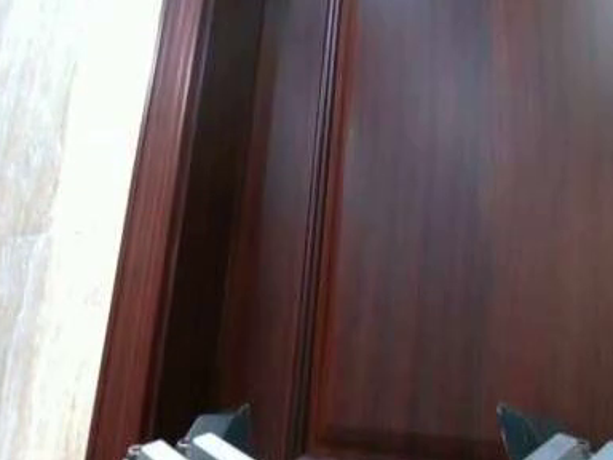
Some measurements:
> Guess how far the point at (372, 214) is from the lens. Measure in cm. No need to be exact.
I'd estimate 62 cm.
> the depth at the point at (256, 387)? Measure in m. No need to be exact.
Roughly 0.63 m.
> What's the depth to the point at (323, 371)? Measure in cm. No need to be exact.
Approximately 60 cm.
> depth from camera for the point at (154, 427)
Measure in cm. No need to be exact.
Depth: 57 cm.
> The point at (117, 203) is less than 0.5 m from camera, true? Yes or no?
No.
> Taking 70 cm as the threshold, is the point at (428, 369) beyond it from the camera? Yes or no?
No.
